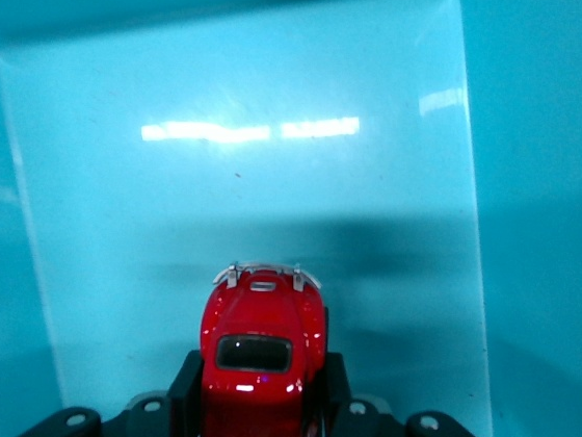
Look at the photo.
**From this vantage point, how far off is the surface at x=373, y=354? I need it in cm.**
The camera is 19.4 centimetres from the surface at x=373, y=354.

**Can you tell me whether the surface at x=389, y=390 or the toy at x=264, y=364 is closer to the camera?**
The toy at x=264, y=364 is the nearer one.

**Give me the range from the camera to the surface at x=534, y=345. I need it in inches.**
Its depth is about 6.0 inches.

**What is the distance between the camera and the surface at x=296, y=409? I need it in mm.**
Close to 119 millimetres.

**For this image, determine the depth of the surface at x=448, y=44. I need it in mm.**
178 millimetres, roughly.

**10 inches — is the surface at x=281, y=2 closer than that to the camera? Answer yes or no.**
yes

